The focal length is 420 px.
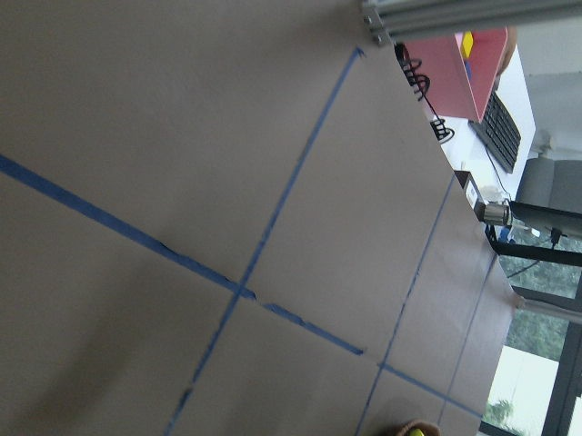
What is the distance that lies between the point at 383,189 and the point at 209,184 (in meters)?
0.323

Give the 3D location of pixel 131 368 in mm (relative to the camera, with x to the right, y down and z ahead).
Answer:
(-137, 127, 361)

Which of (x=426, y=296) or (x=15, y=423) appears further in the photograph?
(x=426, y=296)

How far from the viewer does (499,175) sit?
138.4cm

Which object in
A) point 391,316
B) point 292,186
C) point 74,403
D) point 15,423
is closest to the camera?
point 15,423

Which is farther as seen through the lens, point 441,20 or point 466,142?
point 466,142

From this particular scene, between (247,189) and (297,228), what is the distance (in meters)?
0.095

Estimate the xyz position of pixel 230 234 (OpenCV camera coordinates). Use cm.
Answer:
(-6.1, 1.4, 42.3)

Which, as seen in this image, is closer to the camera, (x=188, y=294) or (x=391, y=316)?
(x=188, y=294)

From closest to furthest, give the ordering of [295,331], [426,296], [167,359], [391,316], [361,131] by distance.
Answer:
[167,359] < [295,331] < [361,131] < [391,316] < [426,296]

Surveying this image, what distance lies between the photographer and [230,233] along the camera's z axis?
423mm

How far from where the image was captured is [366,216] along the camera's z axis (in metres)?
0.611

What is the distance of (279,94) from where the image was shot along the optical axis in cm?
44.6

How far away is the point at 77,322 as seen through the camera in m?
0.322

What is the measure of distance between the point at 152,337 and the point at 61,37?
245 mm

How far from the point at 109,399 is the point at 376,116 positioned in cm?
46.5

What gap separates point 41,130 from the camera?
28.5 centimetres

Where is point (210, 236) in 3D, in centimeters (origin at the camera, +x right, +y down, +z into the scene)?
(-7.7, 1.6, 40.5)

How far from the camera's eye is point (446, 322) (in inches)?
36.17

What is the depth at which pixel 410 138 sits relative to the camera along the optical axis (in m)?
0.676

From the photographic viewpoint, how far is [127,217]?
340mm

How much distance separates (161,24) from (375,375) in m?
0.604

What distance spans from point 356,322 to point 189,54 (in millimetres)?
440
